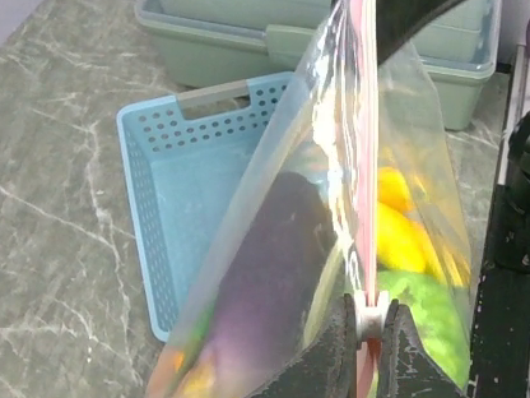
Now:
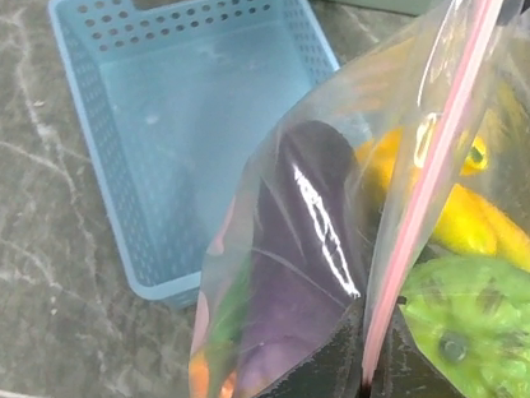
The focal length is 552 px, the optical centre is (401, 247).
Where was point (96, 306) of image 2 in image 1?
[124, 357]
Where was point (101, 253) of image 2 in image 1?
[134, 312]
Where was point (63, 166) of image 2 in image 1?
[112, 241]
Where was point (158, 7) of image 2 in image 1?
[202, 117]
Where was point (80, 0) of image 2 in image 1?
[141, 112]
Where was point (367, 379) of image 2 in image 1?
on the gripper
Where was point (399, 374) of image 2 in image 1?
on the gripper
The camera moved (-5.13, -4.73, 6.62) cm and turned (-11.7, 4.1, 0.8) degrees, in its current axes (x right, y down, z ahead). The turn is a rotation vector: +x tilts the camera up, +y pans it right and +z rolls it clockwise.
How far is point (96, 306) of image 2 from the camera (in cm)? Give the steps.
In image 1: (124, 357)
Lens distortion: small
Corrected for the turn = (124, 357) rotated by (11.7, -4.1, -0.8) degrees = (80, 249)
Parallax in y = 249 - 306 = -57 px
Pixels from centre = 249 - 247 = 2 px
Depth = (focal length × move down - pixels from centre × move ahead) / parallax = (552 × (-4.73) - 2 × 6.62) / (-57) = (-2610.96 - 13.24) / (-57) = -2624.2 / (-57) = 46.0 cm
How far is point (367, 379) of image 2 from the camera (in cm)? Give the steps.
In image 1: it moves with the camera, so can't triangulate
Depth by eye ≈ 9.4 cm
